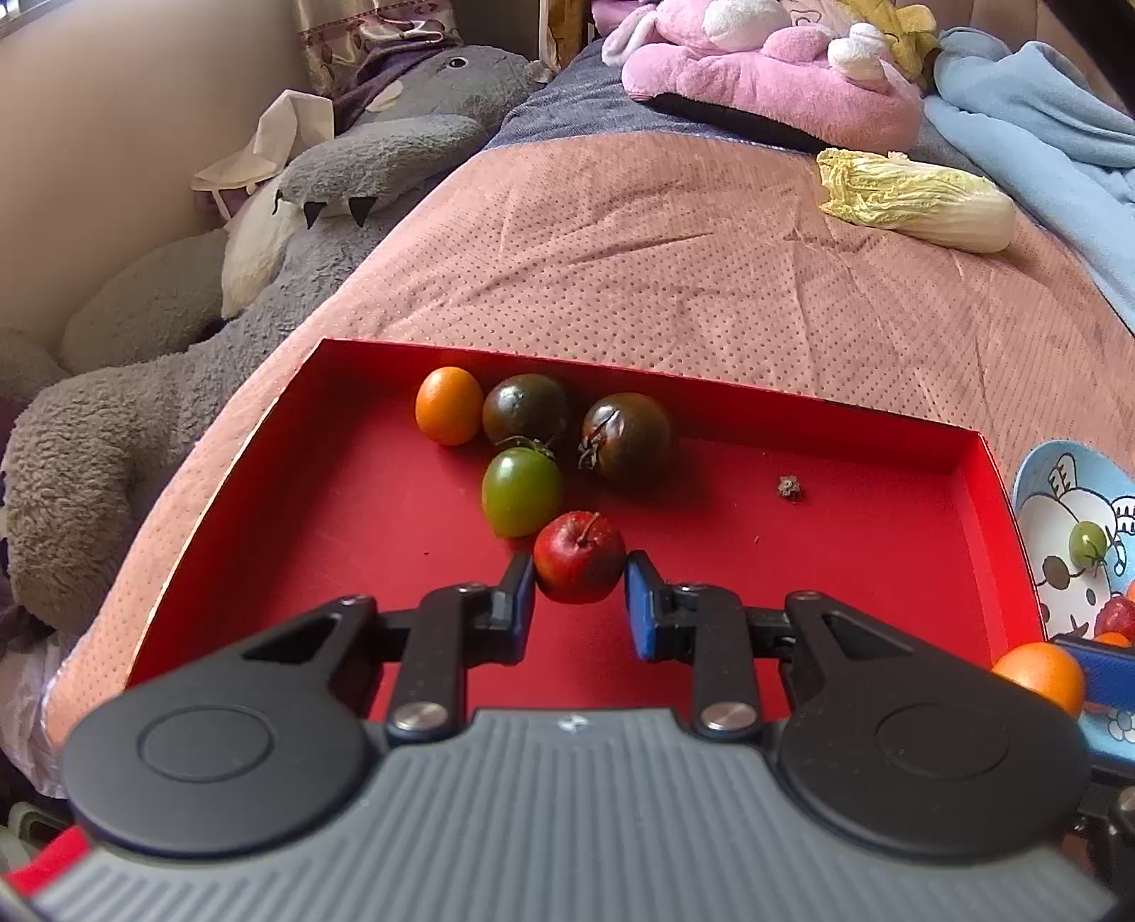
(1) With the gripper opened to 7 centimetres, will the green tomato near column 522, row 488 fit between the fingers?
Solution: Yes.
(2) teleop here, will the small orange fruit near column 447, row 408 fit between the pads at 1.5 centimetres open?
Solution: No.
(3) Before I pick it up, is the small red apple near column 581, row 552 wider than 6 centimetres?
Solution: No.
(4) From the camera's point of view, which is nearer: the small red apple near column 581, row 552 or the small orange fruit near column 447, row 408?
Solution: the small red apple
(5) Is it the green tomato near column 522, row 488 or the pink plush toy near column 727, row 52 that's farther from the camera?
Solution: the pink plush toy
